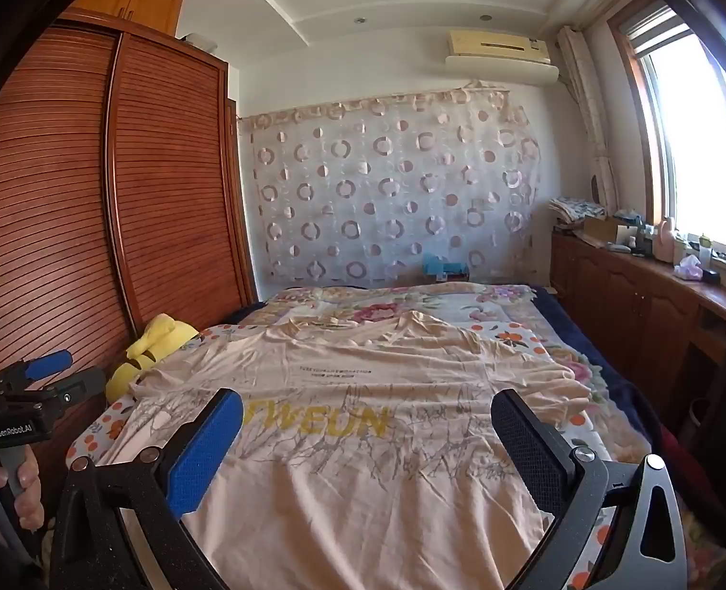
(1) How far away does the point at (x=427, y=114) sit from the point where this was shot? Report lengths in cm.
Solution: Around 179.3 centimeters.
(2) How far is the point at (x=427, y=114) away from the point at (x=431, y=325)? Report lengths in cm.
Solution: Around 188.8 centimeters.
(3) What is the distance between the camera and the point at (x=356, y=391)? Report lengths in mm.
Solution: Around 361 millimeters.
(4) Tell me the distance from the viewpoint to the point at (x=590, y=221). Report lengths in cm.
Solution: Around 138.4 centimeters.
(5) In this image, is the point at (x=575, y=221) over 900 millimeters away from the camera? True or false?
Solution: True.
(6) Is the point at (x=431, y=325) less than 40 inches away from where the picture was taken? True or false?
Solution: True.
